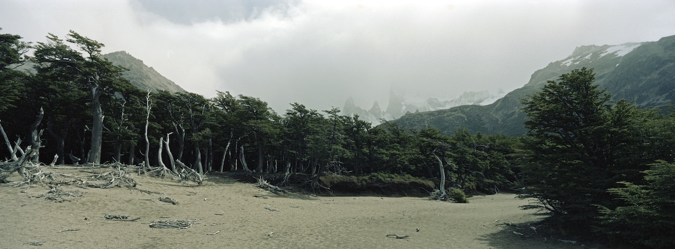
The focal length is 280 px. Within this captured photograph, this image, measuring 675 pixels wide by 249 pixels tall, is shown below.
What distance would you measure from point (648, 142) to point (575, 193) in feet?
10.5

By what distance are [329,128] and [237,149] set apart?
25.0 meters

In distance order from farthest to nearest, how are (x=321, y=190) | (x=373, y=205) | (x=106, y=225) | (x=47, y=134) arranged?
1. (x=47, y=134)
2. (x=321, y=190)
3. (x=373, y=205)
4. (x=106, y=225)

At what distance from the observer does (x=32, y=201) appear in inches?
508

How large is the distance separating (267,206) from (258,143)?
16.4 metres

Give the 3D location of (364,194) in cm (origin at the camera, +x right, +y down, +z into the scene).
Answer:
(315, 830, 3306)

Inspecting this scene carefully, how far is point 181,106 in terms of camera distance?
35.6 metres

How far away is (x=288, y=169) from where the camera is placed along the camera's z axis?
1378 inches

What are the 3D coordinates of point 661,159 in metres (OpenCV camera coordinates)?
(11.19, 1.22, 9.65)

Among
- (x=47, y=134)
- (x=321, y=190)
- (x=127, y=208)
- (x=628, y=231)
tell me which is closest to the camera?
(x=628, y=231)

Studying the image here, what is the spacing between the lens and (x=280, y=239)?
1075 cm

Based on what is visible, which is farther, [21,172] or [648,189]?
[21,172]

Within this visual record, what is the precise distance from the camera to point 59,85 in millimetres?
31141

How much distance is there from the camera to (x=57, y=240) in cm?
884

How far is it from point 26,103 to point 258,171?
25660 mm

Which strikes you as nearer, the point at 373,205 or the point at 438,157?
the point at 373,205

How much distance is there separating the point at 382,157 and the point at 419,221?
73.1 feet

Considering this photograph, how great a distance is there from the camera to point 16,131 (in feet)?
111

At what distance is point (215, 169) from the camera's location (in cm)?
5438

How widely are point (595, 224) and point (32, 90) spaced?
47802 millimetres

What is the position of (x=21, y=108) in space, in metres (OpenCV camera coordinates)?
(-34.29, -1.72, 30.31)

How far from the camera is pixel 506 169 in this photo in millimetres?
48031

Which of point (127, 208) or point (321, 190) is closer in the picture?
point (127, 208)
